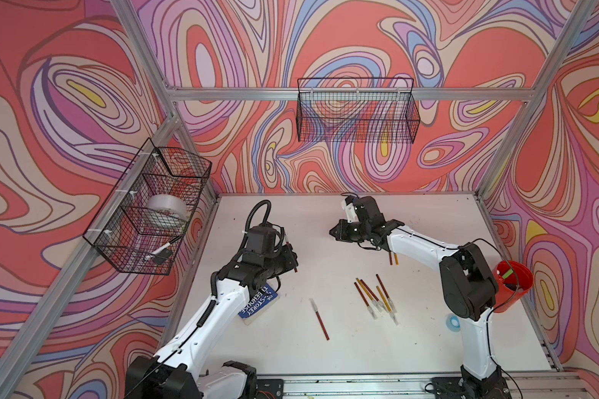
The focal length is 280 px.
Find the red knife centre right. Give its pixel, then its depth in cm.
(392, 304), 90.6 cm
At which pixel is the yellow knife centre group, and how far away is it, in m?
(357, 279), 0.967 m
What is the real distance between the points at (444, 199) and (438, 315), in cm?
53.5
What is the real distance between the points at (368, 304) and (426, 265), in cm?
34.7
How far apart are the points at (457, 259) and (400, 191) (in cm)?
72.8
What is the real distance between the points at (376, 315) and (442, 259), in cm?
40.2
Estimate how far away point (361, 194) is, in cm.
126.7
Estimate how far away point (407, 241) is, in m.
0.658
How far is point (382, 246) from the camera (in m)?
0.730
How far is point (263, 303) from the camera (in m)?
0.887
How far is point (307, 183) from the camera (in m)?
1.224
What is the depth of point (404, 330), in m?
0.861
